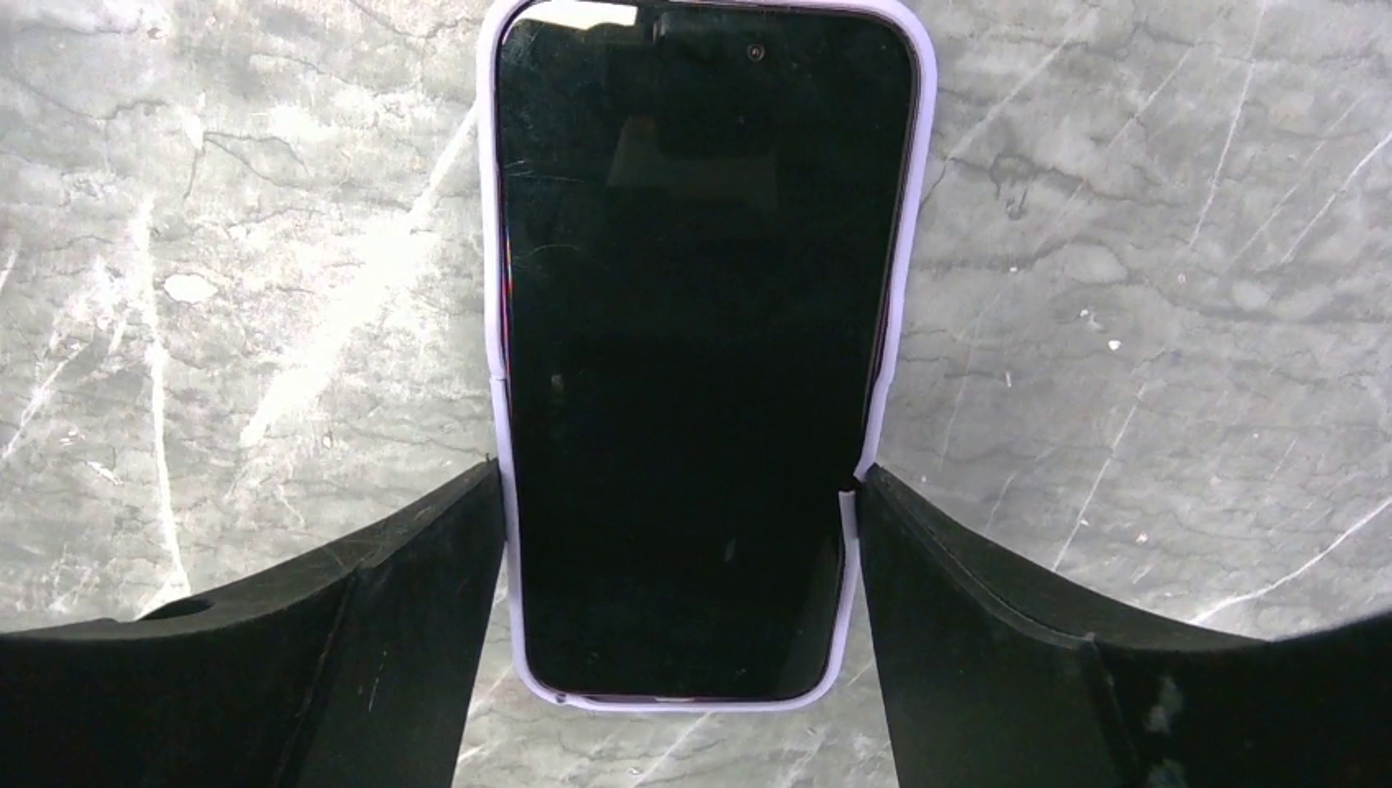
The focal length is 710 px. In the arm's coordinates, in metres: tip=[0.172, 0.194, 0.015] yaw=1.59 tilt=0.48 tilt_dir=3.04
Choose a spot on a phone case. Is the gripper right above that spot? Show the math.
Phone case: pixel (800, 701)
Going straight down, the gripper lands at: (681, 480)
Gap right in the image ≈ 0.027 m
Gap up in the image ≈ -0.059 m
Image right, in the arm's axes = (cos(yaw), sin(yaw)) = (cos(1.59), sin(1.59)) = (-0.019, 1.000)
Image up, in the arm's axes = (-sin(yaw), cos(yaw)) = (-1.000, -0.019)
Move = gap right · image right + gap up · image up = 0.027 · (-0.019, 1.000) + (-0.059) · (-1.000, -0.019) = (0.058, 0.028) m
Goal = tip + move = (0.172, 0.194) + (0.058, 0.028) = (0.230, 0.222) m
Distance to move = √(0.058² + 0.028²) = 0.064 m
Lined up (within 0.02 m)? 0.064 ≥ 0.02, so no
